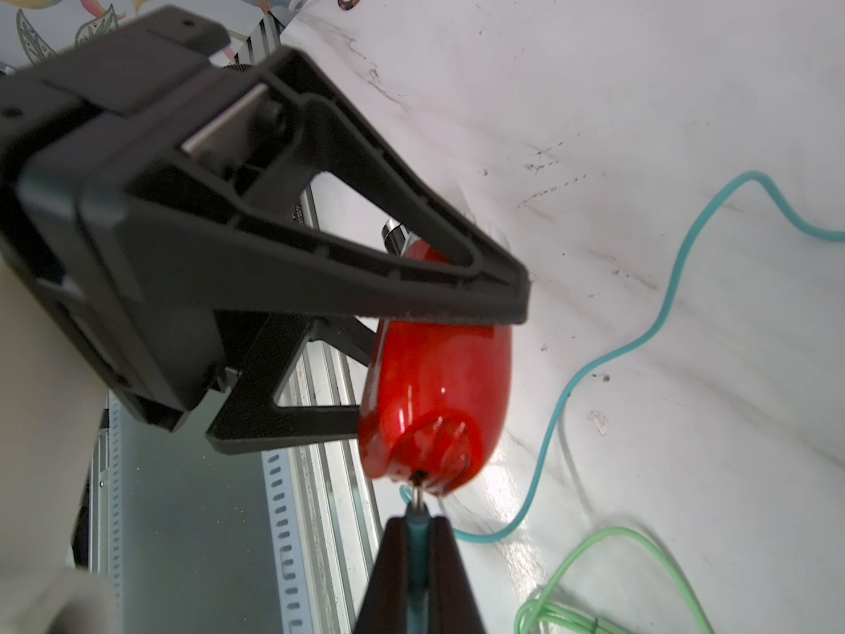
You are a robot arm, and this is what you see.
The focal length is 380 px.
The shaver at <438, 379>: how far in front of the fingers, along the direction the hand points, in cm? 1.2 cm more.
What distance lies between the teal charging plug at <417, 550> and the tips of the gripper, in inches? 0.5 in from the fingertips.
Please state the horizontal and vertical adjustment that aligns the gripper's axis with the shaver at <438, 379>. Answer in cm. Move the gripper 0.4 cm to the right and 3.8 cm up.
